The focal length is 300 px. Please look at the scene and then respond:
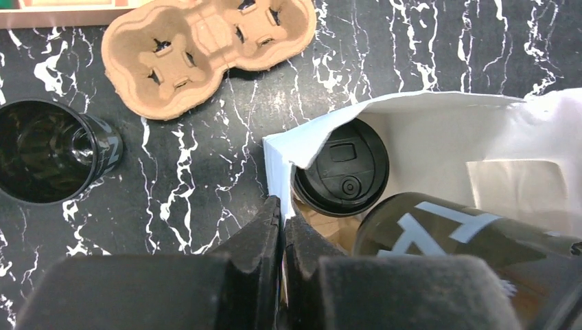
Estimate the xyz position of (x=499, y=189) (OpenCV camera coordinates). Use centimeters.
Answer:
(11.5, 1.1, 15.7)

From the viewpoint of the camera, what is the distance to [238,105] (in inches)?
13.94

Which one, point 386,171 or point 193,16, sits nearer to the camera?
point 386,171

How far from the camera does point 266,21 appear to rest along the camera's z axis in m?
0.341

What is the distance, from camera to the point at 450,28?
379 millimetres

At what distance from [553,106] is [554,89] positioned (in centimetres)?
39.7

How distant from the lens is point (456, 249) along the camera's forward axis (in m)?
0.114

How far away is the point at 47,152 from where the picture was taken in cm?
30.4

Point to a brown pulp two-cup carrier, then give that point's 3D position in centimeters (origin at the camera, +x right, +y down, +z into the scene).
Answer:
[205, 47], at (-8.0, -12.0, 29.6)

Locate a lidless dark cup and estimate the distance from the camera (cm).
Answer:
[47,151], 30.4 cm

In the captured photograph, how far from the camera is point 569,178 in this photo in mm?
126

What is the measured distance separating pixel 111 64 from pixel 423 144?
0.291m

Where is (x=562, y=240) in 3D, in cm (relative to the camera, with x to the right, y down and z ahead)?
(9.4, 2.4, 9.9)

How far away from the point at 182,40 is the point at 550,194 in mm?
341

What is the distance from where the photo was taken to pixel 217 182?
362 millimetres

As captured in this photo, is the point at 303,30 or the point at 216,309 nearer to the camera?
the point at 216,309

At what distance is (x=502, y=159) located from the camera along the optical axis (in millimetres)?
154

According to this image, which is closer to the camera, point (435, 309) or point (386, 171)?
point (435, 309)

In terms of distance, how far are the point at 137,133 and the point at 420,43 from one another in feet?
1.198
